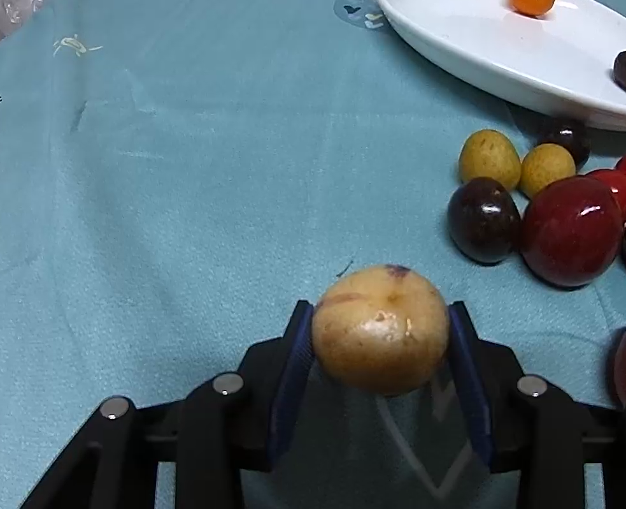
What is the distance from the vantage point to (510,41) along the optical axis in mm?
230

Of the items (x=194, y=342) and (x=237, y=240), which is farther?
(x=237, y=240)

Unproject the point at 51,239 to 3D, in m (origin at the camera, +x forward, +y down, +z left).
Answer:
(0.146, -0.003, 0.117)

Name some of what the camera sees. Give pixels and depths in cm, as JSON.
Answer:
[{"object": "teal printed cloth", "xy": [156, 124], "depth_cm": 18.8}, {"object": "white oval plate", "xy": [442, 17], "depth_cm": 24.7}]

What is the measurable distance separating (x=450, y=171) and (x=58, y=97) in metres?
0.236

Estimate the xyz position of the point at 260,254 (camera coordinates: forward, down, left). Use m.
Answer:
(0.144, 0.000, 0.019)

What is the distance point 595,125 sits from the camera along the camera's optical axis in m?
0.155

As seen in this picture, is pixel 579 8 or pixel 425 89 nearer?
pixel 425 89

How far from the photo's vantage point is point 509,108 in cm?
18.8

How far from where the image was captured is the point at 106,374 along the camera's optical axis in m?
0.118

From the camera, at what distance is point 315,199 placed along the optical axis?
15.7 centimetres

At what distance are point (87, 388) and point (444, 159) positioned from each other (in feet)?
0.571

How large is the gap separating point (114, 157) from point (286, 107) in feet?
0.302

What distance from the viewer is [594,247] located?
0.108m

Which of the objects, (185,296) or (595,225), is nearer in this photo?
(595,225)

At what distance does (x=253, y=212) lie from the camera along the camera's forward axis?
15.4cm

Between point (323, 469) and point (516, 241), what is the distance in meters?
0.102

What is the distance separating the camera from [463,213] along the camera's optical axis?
12.9cm
